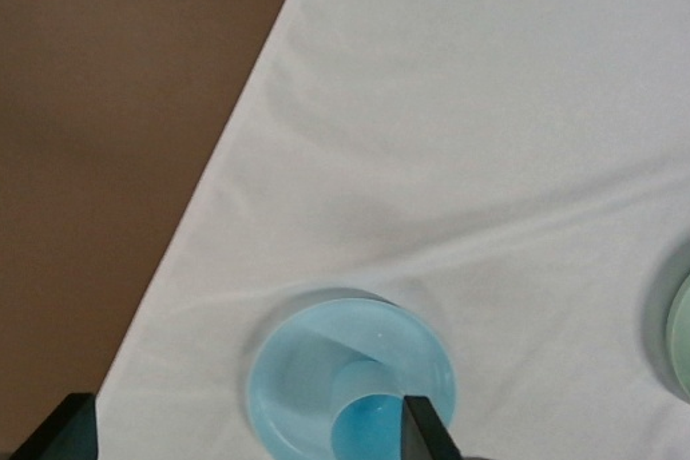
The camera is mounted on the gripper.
1. distance left right from fingers to the blue plate at column 296, row 391? Answer in a sentence.
In the left-right direction, the blue plate at column 296, row 391 is displaced from the claw by 2.4 cm to the right.
2. After going 20 cm forward, am I still short of the blue plate at column 296, row 391?
Yes
3. Quick sanity check: is the blue cup at column 373, row 435 closer than 10 cm to the end effector tips?
No
